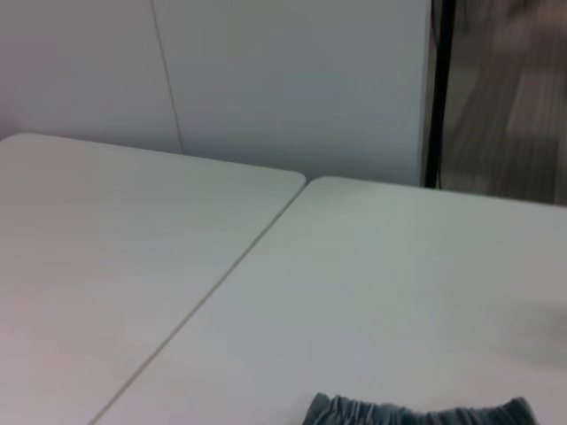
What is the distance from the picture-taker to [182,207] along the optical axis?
0.72 meters

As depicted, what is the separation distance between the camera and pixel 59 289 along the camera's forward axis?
0.59 metres

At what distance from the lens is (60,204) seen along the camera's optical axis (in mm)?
766

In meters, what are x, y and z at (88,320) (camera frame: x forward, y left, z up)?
(0.544, 0.189, -0.105)

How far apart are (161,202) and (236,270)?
0.671 feet

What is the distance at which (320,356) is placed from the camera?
1.551 feet

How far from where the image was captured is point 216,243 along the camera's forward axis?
2.100 ft

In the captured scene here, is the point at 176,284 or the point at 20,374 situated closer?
the point at 20,374

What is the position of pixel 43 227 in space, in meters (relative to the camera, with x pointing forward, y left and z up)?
(0.715, 0.307, -0.016)

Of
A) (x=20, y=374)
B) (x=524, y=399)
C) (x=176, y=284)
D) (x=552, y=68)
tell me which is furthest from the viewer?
(x=552, y=68)

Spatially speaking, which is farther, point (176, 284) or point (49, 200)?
point (49, 200)

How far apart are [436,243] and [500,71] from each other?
7.374 ft

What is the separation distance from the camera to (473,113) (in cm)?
219.6

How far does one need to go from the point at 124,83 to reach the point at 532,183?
53.58 inches

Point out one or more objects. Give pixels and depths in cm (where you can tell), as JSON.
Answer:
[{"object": "white wall", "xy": [292, 79], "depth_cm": 71.9}, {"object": "waist", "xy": [415, 416]}]

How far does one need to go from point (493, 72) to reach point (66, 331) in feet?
8.13

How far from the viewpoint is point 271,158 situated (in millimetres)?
803

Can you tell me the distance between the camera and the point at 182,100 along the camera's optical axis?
2.665 feet
